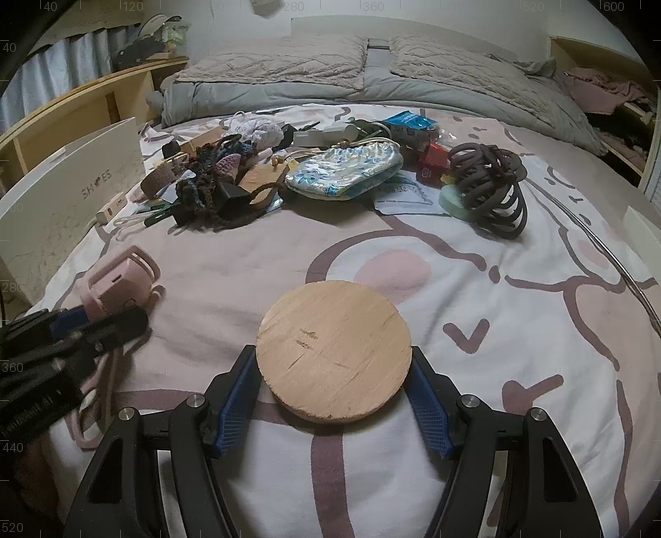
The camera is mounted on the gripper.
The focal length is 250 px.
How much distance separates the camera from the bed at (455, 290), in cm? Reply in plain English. The bed at (455, 290) sits about 13.6 centimetres away.
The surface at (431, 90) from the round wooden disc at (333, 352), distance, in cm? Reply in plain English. About 90.2 centimetres, straight-line.
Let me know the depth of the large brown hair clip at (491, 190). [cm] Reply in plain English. 15.6 centimetres, roughly.
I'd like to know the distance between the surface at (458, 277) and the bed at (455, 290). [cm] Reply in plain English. ~1.1 centimetres
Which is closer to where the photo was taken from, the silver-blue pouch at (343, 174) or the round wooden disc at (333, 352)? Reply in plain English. Pretty sure it's the round wooden disc.
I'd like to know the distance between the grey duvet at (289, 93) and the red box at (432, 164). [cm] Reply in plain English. Looks like 68.0 centimetres.
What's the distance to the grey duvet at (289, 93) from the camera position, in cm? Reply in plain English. The grey duvet at (289, 93) sits about 63.3 centimetres away.
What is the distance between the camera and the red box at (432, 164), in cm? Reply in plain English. Somewhere near 21.6 centimetres.
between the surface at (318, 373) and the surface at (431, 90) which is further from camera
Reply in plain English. The surface at (431, 90) is the more distant one.
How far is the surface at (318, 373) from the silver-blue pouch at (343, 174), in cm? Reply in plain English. Around 15.2 centimetres.
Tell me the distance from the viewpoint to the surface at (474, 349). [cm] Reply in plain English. Looks like 11.0 centimetres.
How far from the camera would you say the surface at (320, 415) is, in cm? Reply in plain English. Roughly 8.1 centimetres from the viewpoint.
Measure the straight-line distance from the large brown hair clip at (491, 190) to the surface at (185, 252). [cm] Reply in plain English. Looks like 23.4 centimetres.
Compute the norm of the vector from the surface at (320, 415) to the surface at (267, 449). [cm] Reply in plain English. approx 2.7 centimetres
